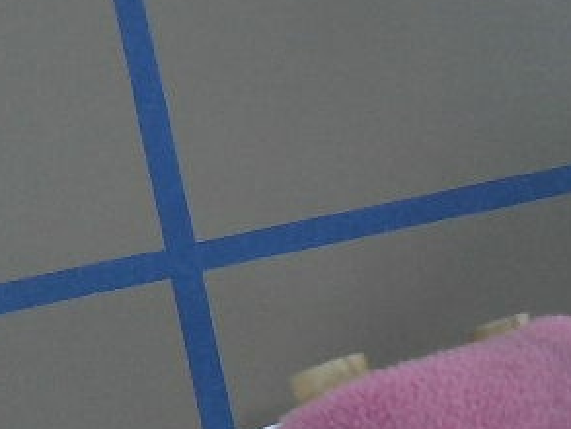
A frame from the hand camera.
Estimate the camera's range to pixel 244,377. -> 29.6 cm
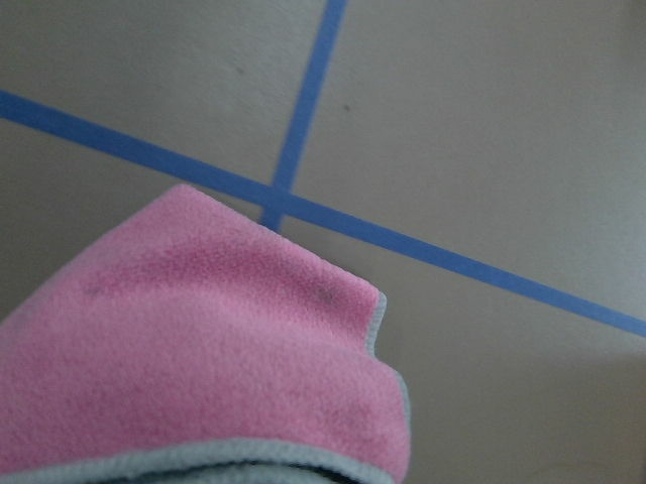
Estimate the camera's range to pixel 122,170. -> 18.6 cm
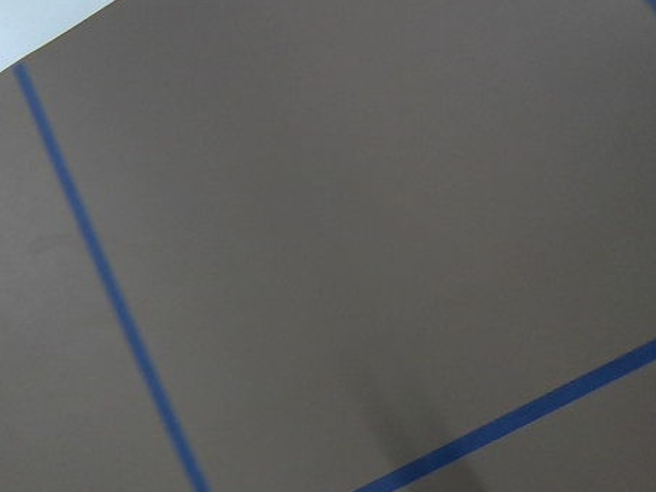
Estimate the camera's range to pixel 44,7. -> 65.1 cm
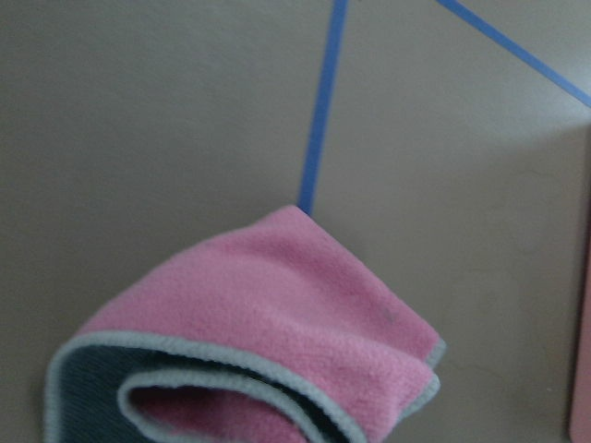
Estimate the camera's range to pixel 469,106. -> 31.6 cm
